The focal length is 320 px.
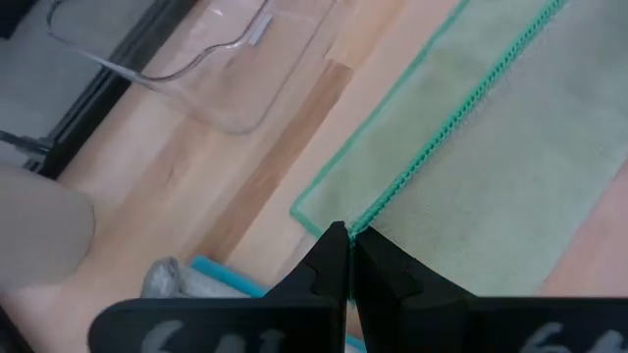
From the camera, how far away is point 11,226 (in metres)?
0.238

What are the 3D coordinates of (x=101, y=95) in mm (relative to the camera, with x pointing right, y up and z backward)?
(-236, 92, -345)

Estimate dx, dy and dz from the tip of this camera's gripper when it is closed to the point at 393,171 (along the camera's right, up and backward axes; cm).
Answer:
(5.2, 2.6, -14.5)

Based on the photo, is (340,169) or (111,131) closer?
(340,169)

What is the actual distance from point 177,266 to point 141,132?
0.170 m

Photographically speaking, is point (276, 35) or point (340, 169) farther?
point (276, 35)

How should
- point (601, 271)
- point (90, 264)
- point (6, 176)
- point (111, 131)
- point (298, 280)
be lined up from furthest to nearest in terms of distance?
point (111, 131) > point (90, 264) > point (6, 176) > point (601, 271) > point (298, 280)

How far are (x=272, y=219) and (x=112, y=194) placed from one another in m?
0.176

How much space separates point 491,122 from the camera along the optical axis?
9.70 inches

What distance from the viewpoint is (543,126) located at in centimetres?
23.6

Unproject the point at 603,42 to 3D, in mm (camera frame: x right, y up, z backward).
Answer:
(221, 106, -243)

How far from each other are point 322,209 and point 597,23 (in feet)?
0.861

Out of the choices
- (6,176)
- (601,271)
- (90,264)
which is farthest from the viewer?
(90,264)

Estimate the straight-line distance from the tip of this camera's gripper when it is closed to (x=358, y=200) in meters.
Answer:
0.147

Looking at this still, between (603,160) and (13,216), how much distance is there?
1.426ft

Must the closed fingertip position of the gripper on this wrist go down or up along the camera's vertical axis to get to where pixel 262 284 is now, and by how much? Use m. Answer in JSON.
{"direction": "down", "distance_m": 0.065}

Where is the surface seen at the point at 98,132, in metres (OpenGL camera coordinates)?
(-0.241, 0.052, -0.347)

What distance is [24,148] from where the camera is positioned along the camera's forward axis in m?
0.332

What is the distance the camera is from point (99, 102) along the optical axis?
0.346 metres

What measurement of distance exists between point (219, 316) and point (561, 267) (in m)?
0.248

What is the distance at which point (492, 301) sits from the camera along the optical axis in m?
0.035

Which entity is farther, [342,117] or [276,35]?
[276,35]

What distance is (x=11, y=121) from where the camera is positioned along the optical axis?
1.202ft

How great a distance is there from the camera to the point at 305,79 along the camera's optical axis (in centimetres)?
30.0

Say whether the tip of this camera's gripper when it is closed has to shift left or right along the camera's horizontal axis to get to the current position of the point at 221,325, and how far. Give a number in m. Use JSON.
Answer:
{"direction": "left", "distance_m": 0.021}

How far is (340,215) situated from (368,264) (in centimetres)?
17.7

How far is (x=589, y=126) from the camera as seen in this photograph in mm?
228
